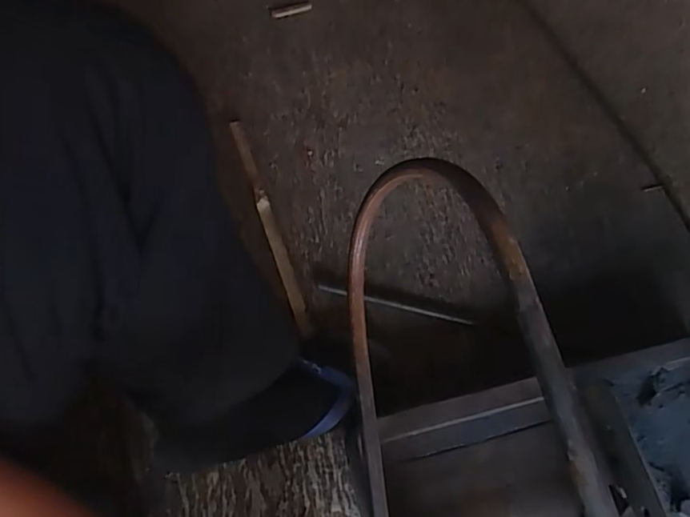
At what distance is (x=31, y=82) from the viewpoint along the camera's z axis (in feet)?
0.768

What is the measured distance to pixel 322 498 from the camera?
60.0 cm

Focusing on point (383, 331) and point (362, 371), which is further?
point (383, 331)

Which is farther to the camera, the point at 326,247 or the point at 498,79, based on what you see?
the point at 498,79

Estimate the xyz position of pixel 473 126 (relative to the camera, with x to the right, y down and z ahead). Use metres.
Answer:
(0.185, -0.189, 0.796)

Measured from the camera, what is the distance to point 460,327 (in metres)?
0.671

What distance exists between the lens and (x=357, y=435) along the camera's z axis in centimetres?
56.9

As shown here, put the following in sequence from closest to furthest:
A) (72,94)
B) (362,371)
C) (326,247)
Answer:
(72,94) → (362,371) → (326,247)

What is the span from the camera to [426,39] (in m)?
0.854

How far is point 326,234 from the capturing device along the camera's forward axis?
72.3cm

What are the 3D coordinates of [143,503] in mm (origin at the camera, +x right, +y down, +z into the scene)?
(-215, 262, 591)

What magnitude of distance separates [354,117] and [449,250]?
241 mm

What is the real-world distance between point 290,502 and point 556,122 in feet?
2.031

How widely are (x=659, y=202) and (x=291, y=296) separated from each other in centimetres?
52.4

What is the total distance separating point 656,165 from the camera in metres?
0.792

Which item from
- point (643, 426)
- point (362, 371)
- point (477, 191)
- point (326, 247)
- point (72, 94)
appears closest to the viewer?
point (72, 94)

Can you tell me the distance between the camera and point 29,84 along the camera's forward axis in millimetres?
234

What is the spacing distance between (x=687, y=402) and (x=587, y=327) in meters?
0.153

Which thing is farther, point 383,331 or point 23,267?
point 383,331

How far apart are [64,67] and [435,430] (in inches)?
18.55

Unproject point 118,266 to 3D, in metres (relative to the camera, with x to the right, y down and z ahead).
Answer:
(-0.112, 0.004, 0.273)

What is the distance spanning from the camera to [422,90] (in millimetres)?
823

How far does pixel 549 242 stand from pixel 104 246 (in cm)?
62.7
